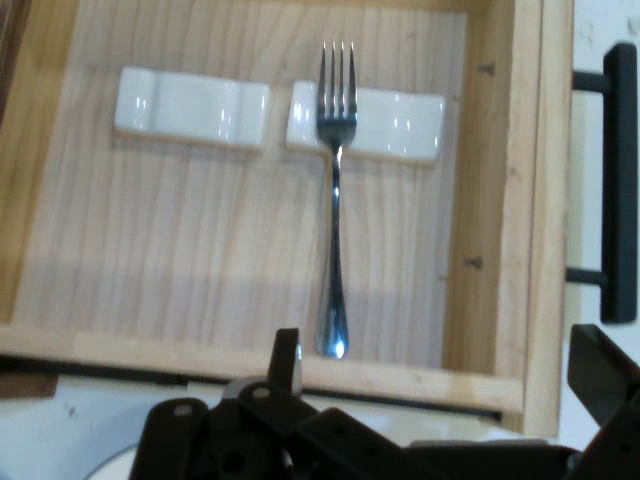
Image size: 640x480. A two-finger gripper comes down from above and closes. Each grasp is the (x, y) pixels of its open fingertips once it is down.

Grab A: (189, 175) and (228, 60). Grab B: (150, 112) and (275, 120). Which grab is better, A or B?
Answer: A

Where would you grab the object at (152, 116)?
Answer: [[187, 159], [205, 70]]

